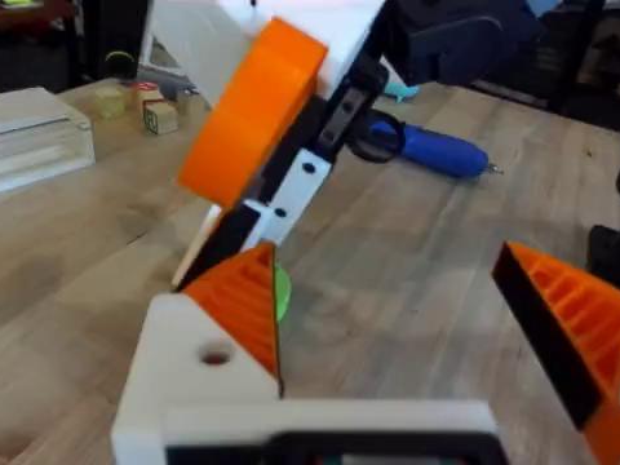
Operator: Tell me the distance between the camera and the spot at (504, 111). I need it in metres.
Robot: 0.857 m
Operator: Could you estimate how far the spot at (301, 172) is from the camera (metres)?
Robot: 0.243 m
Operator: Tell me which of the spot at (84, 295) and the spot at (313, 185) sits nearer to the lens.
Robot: the spot at (313, 185)
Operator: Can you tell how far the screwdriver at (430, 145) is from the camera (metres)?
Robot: 0.612 m
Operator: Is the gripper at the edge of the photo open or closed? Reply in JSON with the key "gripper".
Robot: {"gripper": "open"}
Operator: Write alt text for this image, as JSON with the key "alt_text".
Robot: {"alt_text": "Close view from a robot gripper above a wooden tabletop with assorted objects"}
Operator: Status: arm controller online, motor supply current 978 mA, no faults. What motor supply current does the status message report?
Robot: 978 mA
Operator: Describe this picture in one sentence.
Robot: A gripper with orange ribbed fingers is held over a wooden table, with another white, black and orange device in front of it and a blue tool, small wooden blocks and a pale box further back.
